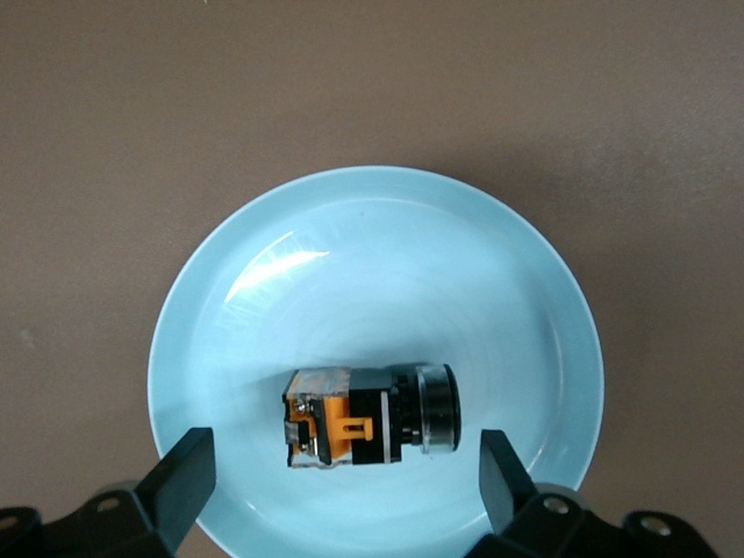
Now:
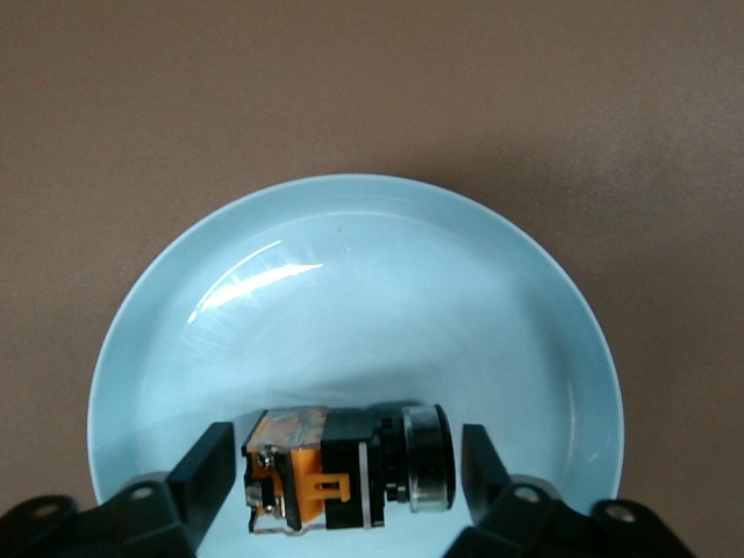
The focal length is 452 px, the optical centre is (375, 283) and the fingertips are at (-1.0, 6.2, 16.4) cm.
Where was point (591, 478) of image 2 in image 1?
[574, 431]
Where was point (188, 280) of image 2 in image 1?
[231, 257]
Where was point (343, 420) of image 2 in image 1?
[365, 376]
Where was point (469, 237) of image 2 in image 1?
[474, 221]
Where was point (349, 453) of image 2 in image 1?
[372, 400]
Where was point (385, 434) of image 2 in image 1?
[401, 386]
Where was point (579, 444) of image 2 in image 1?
[566, 401]
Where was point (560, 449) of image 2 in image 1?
[550, 405]
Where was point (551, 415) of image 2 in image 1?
[543, 376]
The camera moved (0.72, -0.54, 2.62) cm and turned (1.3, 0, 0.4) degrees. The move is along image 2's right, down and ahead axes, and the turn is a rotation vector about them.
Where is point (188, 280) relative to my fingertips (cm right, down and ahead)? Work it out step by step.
Match in image 1: (231, 257)
Lens distortion: small
Without the rotation = (231, 257) rotated by (-1.3, 0, -0.4) degrees = (231, 268)
Parallax in x = 231 − 188 = 43 px
Pixels from centre = 231 − 375 = -144 px
Depth = (focal length × move right − pixels from centre × move ahead) / parallax = (452 × 0.72 − (-144) × 2.62) / 43 = (325.44 − (-377.28)) / 43 = 702.72 / 43 = 16.3 cm
Right of the camera = (x − centre x) × depth / focal length = (188 − 375) × 16.3 / 452 = -6.7 cm
Down from the camera = (y − centre y) × depth / focal length = (280 − 283) × 16.3 / 452 = -0.1 cm
Offset = (right, down, depth) − fingertips = (-6.7, -0.1, 16.3) − (-1.0, 6.2, 16.4) = (-5.7, -6.3, -0.1) cm
Would closing now pinch that exact spot? no
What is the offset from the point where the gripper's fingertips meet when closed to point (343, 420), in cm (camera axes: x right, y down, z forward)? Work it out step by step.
Match in image 1: (365, 376)
Lens distortion: small
Without the rotation = (365, 376) rotated by (-1.3, 0, -0.4) degrees = (366, 387)
Parallax in y = 387 − 420 = -33 px
Pixels from centre = 387 − 283 = 104 px
Depth = (focal length × move down − pixels from centre × move ahead) / parallax = (452 × (-0.54) − 104 × 2.62) / (-33) = (-244.08 − 272.48) / (-33) = -516.56 / (-33) = 15.7 cm
Right of the camera = (x − centre x) × depth / focal length = (343 − 375) × 15.7 / 452 = -1.1 cm
Down from the camera = (y − centre y) × depth / focal length = (420 − 283) × 15.7 / 452 = 4.8 cm
Offset = (right, down, depth) − fingertips = (-1.1, 4.8, 15.7) − (-1.0, 6.2, 16.4) = (-0.1, -1.4, -0.7) cm
Would closing now pinch that exact spot? maybe
